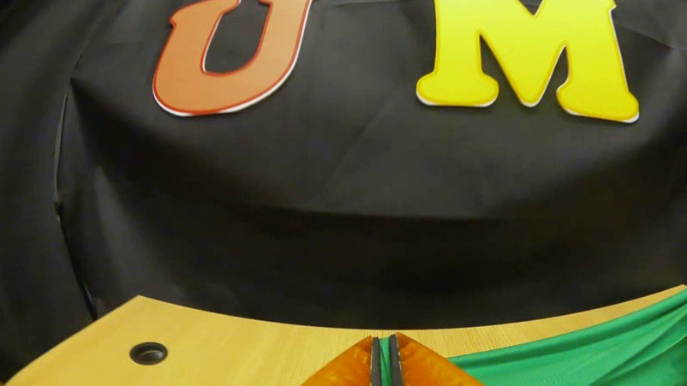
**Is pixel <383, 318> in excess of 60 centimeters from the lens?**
No

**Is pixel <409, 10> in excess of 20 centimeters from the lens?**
Yes

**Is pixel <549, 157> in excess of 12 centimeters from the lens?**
Yes

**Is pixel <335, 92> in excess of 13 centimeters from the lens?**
Yes

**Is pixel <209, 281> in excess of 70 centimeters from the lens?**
No

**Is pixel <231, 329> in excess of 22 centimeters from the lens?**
Yes

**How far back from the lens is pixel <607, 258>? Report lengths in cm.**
Approx. 28.7 centimeters

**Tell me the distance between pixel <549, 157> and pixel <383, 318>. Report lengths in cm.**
Approx. 34.7 centimeters

